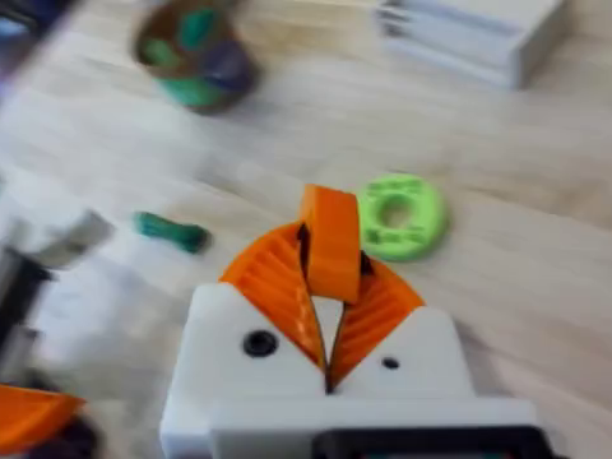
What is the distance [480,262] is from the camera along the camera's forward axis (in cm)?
40.2

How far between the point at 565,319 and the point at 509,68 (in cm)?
25.8

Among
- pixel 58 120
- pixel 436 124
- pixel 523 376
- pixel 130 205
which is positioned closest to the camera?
pixel 523 376

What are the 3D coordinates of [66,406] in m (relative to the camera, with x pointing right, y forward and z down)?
(-0.156, 0.311, 0.116)

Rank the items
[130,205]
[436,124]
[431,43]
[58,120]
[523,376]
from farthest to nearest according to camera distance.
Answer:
[58,120] → [130,205] → [431,43] → [436,124] → [523,376]

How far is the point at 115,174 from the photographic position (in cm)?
65.7

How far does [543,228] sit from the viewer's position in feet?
1.293

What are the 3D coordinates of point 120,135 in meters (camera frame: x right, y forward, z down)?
(-0.273, 0.695, -0.139)

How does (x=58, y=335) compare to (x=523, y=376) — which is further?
(x=58, y=335)

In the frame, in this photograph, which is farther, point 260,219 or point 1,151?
point 1,151

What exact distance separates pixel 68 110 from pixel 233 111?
33.9cm

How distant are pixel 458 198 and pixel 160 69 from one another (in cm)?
37.9

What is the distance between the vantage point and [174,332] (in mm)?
497

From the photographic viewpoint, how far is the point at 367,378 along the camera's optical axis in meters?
0.131

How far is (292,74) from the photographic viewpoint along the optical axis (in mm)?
617

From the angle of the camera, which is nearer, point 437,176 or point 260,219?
point 437,176

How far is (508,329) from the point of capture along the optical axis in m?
0.366

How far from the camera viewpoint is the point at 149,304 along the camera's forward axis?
527 millimetres

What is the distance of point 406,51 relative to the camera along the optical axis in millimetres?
560

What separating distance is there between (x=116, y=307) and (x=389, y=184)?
1.117ft

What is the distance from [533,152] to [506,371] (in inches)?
8.21

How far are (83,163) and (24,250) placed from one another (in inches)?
14.29

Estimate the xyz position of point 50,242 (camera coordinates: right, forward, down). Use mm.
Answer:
(-196, 364, 10)
